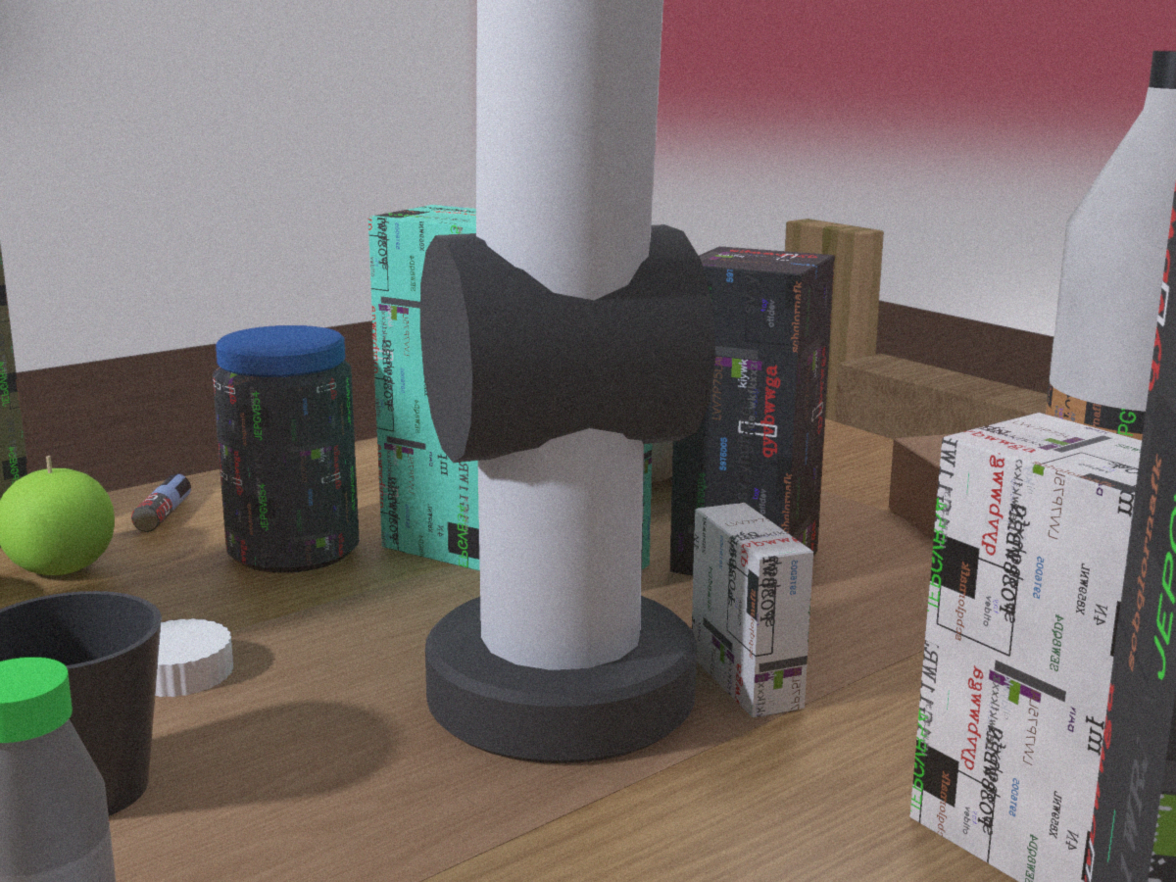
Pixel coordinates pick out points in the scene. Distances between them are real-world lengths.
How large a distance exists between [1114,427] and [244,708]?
1.424ft

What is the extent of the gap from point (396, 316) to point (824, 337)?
255mm

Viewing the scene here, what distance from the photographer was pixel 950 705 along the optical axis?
55.8 cm

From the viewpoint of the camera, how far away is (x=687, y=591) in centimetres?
81.5

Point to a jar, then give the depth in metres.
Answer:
(286, 447), 0.811 metres

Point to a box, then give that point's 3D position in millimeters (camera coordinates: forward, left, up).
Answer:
(752, 608), at (657, -78, -79)

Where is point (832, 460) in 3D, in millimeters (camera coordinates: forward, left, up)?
(1057, -187, -15)

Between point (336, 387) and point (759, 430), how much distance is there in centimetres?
25.0

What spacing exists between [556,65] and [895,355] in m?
4.894

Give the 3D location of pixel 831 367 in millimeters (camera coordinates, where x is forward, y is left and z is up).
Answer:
(4095, -721, 216)

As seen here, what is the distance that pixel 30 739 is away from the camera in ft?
1.352

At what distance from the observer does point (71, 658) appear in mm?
620

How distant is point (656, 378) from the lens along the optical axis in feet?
1.971

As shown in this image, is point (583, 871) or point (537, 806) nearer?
point (583, 871)

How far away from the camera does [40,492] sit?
31.78 inches

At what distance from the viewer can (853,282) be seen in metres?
3.970

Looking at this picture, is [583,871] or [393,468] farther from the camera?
[393,468]

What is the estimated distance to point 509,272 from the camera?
58.3 centimetres

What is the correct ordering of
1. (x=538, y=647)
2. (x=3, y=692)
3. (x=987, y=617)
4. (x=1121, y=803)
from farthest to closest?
(x=538, y=647) → (x=987, y=617) → (x=3, y=692) → (x=1121, y=803)
